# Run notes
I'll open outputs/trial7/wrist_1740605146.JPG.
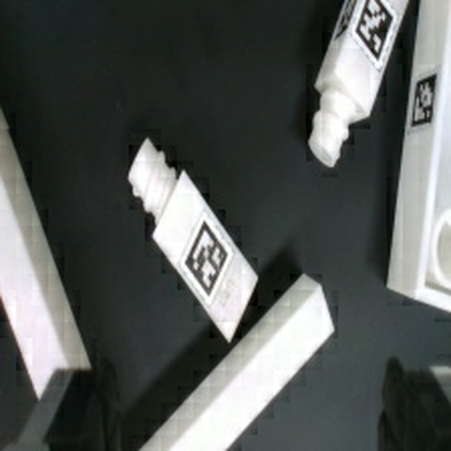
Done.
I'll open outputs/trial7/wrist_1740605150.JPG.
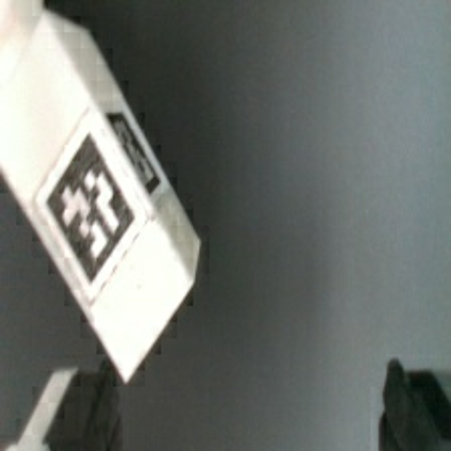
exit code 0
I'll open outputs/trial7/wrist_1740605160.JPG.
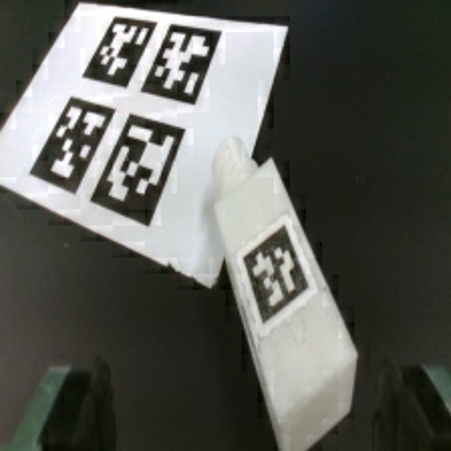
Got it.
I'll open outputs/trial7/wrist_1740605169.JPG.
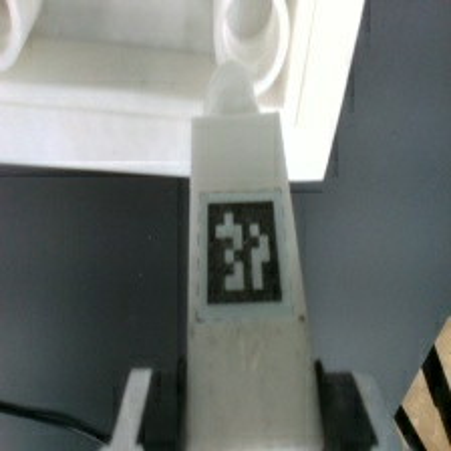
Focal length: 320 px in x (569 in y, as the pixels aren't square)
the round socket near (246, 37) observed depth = 6.5 inches.
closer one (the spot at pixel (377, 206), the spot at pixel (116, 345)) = The spot at pixel (377, 206).
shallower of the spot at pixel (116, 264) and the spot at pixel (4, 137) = The spot at pixel (4, 137).
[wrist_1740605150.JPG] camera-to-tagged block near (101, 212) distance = 3.9 inches.
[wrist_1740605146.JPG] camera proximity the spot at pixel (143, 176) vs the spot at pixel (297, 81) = The spot at pixel (143, 176).
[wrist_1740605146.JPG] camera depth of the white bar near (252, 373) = 8.1 inches.
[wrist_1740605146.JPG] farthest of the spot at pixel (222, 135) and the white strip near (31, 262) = The spot at pixel (222, 135).
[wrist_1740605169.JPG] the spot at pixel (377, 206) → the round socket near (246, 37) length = 4.9 inches.
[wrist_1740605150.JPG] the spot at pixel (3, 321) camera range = 5.3 inches.
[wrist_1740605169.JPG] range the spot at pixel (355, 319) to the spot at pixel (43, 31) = 10.2 inches.
